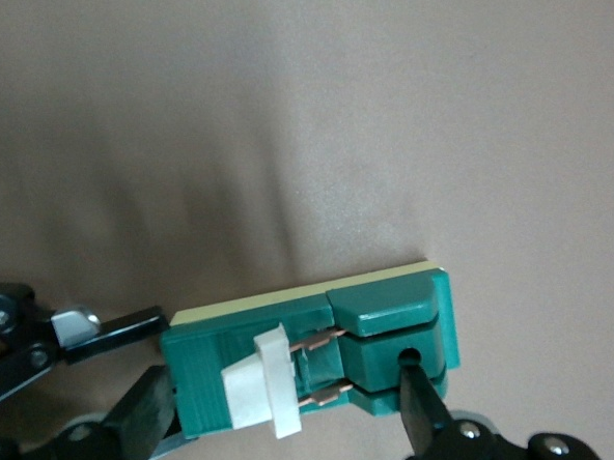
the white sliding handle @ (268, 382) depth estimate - 141 mm.
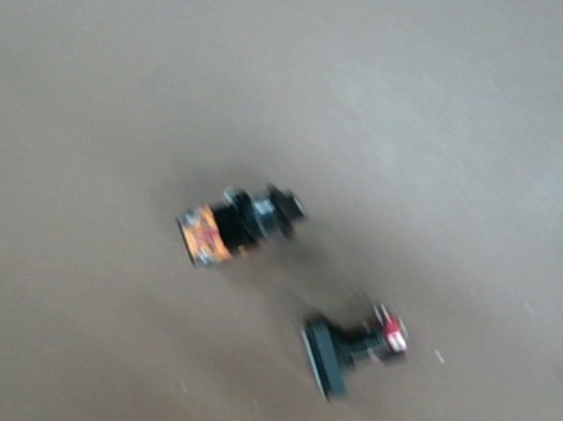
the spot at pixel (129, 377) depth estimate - 408 mm.
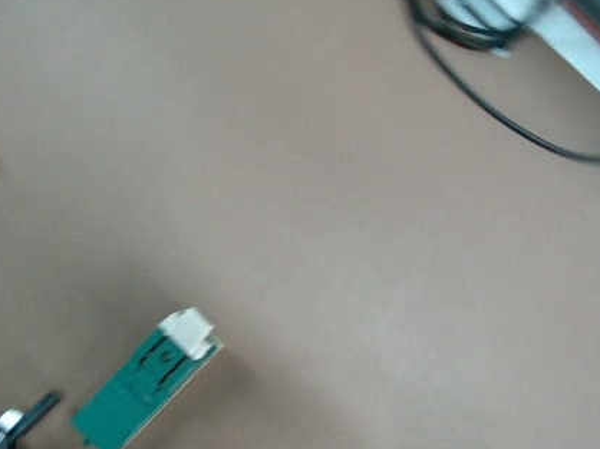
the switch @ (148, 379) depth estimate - 424 mm.
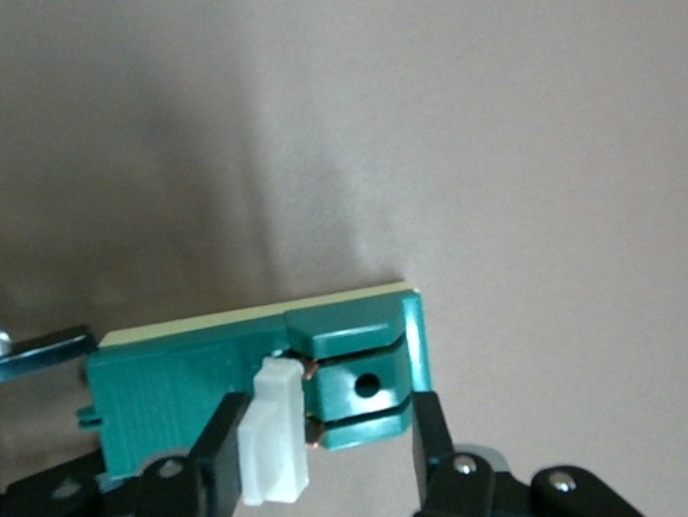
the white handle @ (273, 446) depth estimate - 155 mm.
